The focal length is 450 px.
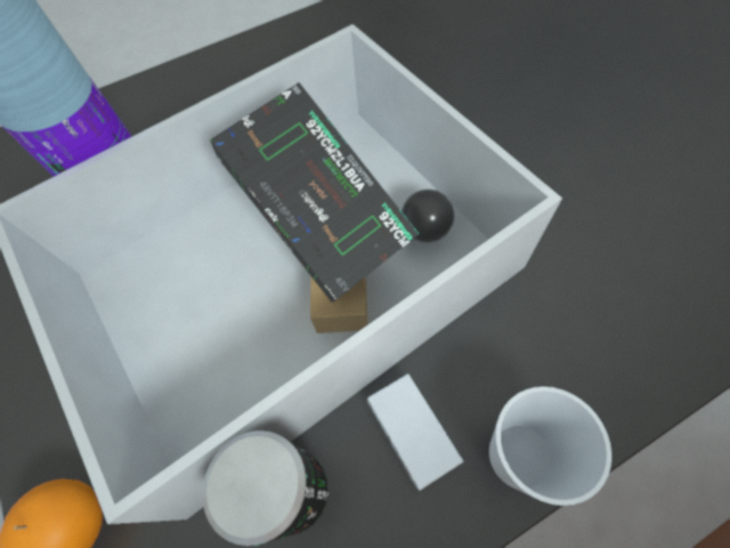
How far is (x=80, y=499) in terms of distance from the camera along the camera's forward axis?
0.36 meters

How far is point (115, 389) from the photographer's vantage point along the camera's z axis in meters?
0.40

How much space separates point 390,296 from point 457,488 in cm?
18.8

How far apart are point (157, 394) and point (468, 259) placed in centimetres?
31.9

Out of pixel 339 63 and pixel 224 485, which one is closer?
pixel 224 485

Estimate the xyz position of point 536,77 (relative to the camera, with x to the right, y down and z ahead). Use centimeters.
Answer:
(23.3, -26.7, 60.9)

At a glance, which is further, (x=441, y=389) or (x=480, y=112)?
(x=480, y=112)

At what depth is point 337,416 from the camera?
41.8 centimetres

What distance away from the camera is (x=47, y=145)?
0.41m

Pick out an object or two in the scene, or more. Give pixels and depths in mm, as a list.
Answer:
- cup (551, 446): 386 mm
- box (314, 191): 394 mm
- block (414, 432): 382 mm
- can (262, 489): 281 mm

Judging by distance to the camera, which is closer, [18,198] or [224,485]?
[224,485]

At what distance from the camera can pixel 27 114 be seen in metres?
0.38

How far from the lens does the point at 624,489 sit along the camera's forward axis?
996 mm

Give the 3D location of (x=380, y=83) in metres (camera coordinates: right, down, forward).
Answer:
(0.017, -0.211, 0.499)

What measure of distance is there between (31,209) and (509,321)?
46.7 cm

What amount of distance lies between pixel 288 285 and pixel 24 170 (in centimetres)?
40.1

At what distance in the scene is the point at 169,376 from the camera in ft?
1.45

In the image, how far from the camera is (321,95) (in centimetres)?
52.8
